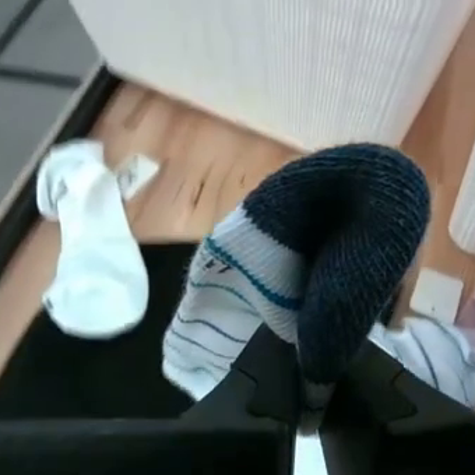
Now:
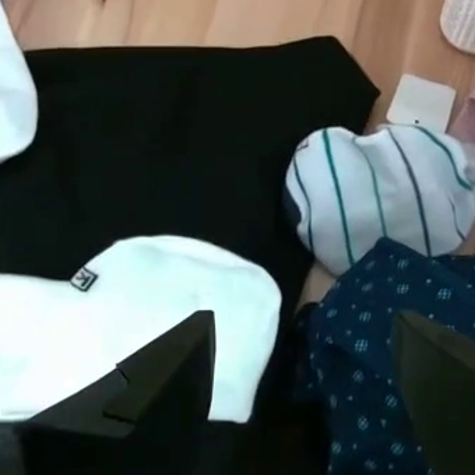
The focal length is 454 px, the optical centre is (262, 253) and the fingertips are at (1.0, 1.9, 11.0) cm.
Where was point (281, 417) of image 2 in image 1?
out of view
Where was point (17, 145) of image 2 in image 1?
[133, 321]
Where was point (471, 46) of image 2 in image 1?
[473, 250]
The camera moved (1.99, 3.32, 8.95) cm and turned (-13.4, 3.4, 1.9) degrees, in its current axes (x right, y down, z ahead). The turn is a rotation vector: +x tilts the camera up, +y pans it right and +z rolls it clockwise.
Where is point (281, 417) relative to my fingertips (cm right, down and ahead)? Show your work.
In image 1: out of view, so can't triangulate
Depth ≈ 20.1 cm
Right of the camera = (x − centre x) × depth ÷ focal length = (281 − 262) × 20.1 ÷ 454 = 0.8 cm
Down from the camera = (y − centre y) × depth ÷ focal length = (417 − 253) × 20.1 ÷ 454 = 7.3 cm
Offset = (right, down, depth) − fingertips = (0.8, 7.3, 20.1) − (1.0, 1.9, 11.0) = (-0.2, 5.4, 9.1) cm
Between the fingers? no
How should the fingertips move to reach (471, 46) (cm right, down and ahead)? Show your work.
In image 1: (473, 250)
Lens distortion: small
With the camera's turn undone = (473, 250) rotated by (13.4, -3.4, -1.9) degrees = (445, 136)
Parallax in y = 136 − 46 = 90 px
Pixels from centre = 136 − 253 = -117 px
Depth = (focal length × move down − pixels from centre × move ahead) ÷ parallax = (454 × 3.32 − (-117) × 8.95) ÷ 90 = (1507.28 − (-1047.15)) ÷ 90 = 2554.43 ÷ 90 = 28.4 cm
Right of the camera ≈ 13.3 cm
Down from the camera ≈ -13.1 cm
Offset = (right, down, depth) − fingertips = (13.3, -13.1, 28.4) − (1.0, 1.9, 11.0) = (12.3, -15.0, 17.4) cm
Between the fingers? no
